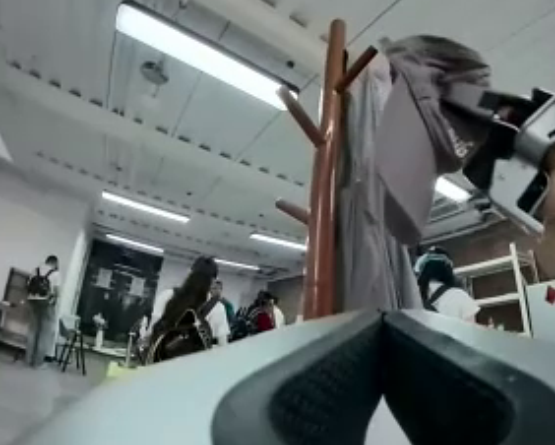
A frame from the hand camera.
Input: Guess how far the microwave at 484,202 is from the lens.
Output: not in the image
